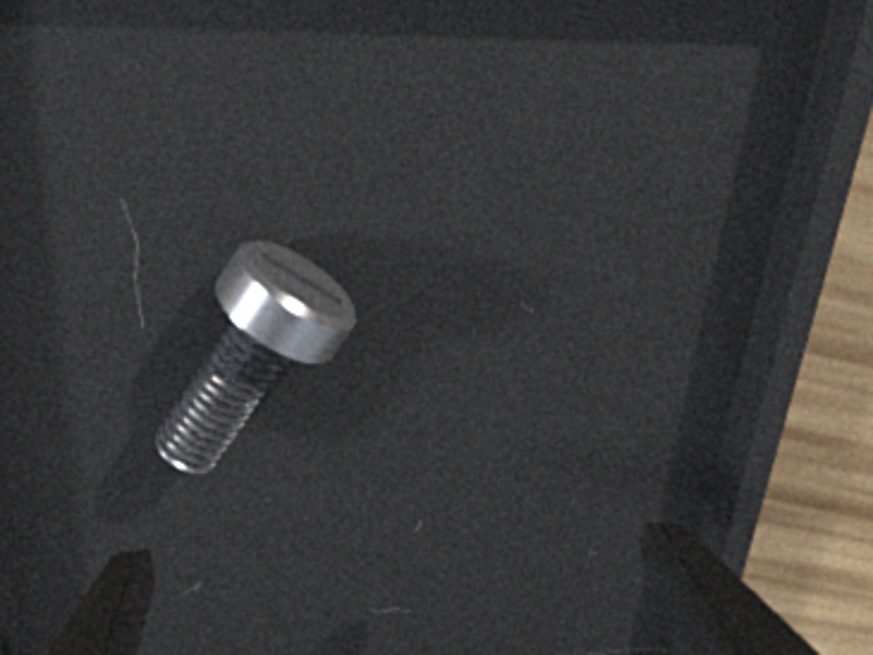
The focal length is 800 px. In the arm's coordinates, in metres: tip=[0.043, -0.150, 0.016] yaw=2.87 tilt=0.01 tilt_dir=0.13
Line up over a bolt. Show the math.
Bolt: at (240, 366)
Where the gripper would land: (380, 414)
Offset right in the picture ≈ -0.023 m
Offset up in the picture ≈ 0.020 m
Picture right, in the arm's axes = (cos(yaw), sin(yaw)) = (cos(2.87), sin(2.87)) = (-0.963, 0.268)
Picture up, in the arm's axes = (-sin(yaw), cos(yaw)) = (-0.268, -0.963)
Move = offset right × picture right + offset up × picture up = -0.023 × (-0.963, 0.268) + 0.020 × (-0.268, -0.963) = (0.017, -0.025) m
New position = tip + move = (0.043, -0.150) + (0.017, -0.025) = (0.060, -0.175) m
Length of the move = √(0.017² + (-0.025)²) = 0.030 m
Lined up to begin with (within 0.02 m)? 0.030 ≥ 0.02, so no
